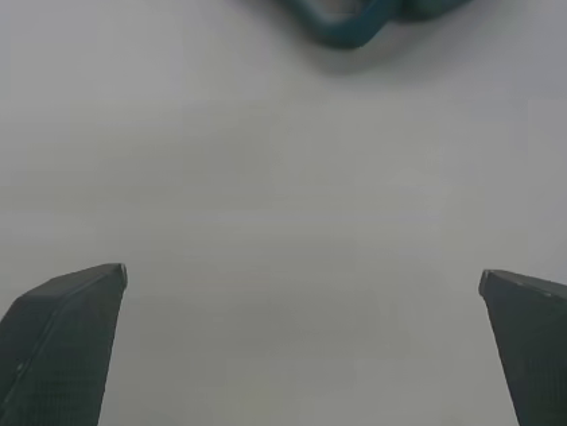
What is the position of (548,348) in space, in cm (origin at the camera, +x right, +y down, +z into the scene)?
(3.9, 2.0, 7.8)

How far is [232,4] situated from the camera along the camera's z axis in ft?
0.654

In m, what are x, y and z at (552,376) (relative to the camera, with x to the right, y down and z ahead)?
(0.039, 0.024, 0.075)

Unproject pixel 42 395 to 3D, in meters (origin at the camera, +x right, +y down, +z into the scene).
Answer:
(-0.030, 0.023, 0.063)

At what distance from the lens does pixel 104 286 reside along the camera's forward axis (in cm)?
8.7

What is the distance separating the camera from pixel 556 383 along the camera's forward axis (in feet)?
0.244

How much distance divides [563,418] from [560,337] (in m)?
0.011

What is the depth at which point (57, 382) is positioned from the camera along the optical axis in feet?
0.219

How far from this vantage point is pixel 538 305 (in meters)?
0.083

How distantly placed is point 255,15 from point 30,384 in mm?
165

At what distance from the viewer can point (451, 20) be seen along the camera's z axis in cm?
19.2

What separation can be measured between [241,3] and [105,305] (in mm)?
145

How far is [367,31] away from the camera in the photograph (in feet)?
0.625

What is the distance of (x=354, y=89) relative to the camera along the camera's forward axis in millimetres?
182

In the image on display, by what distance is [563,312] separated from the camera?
0.250 feet
